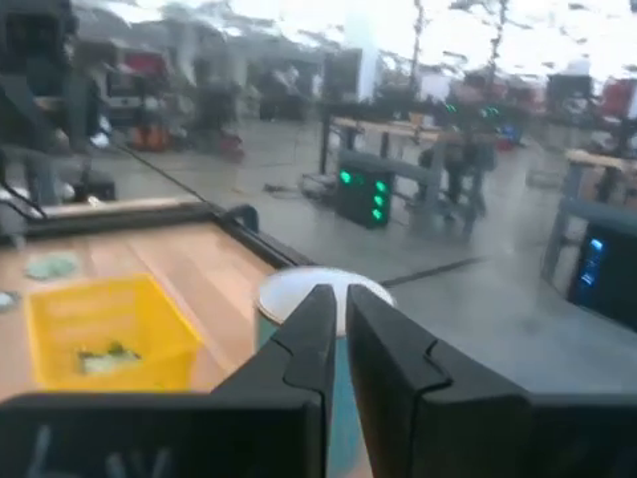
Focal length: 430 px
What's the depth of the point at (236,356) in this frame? 0.41 m.
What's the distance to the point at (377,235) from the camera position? 3.51 m.
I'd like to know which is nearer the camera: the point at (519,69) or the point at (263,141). The point at (519,69).
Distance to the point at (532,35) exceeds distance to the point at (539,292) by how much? 0.84 m.
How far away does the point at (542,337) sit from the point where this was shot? 2.19 m.
